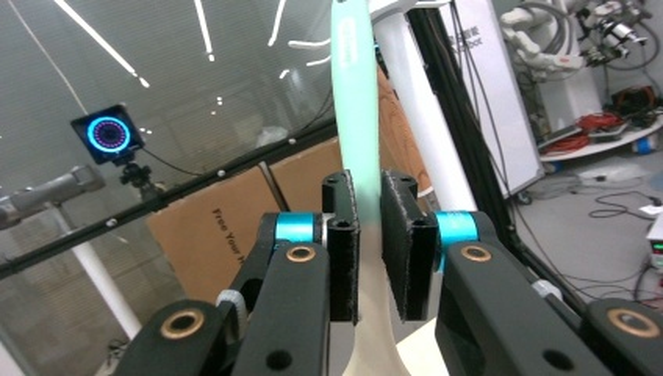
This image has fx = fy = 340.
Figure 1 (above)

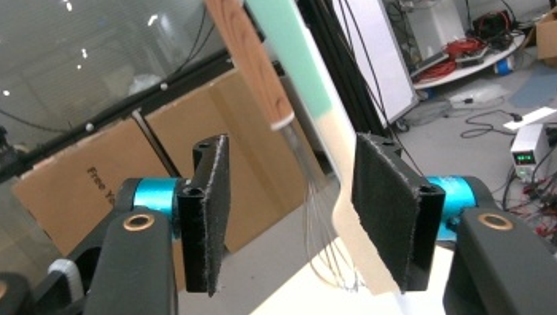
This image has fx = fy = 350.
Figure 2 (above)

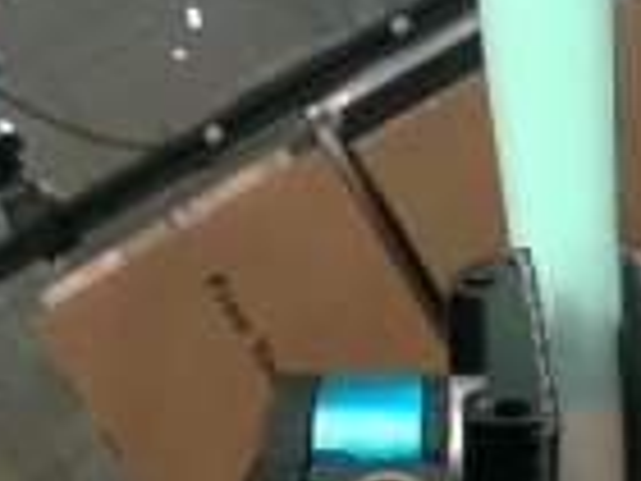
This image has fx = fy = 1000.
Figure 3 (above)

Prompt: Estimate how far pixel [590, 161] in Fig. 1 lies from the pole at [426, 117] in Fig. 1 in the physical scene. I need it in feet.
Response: 9.2 ft.

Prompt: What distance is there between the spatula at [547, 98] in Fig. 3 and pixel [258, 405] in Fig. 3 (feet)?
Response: 6.0 ft.

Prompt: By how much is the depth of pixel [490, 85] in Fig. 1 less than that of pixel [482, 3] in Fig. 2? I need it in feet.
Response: 2.2 ft.

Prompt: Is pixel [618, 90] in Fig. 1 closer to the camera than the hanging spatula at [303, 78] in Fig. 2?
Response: No.

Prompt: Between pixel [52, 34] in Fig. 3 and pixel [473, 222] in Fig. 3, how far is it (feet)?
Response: 4.2 ft.

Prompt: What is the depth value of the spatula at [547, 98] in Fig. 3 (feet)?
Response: 0.3 ft.

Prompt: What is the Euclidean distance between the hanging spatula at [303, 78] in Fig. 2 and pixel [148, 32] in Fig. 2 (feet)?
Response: 8.4 ft.

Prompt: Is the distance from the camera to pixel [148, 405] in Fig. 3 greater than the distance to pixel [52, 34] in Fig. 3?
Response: No.

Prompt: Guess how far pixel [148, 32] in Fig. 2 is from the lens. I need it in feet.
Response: 7.9 ft.

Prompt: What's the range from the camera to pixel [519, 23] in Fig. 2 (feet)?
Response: 8.7 ft.

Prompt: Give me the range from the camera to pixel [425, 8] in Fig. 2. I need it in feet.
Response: 8.4 ft.

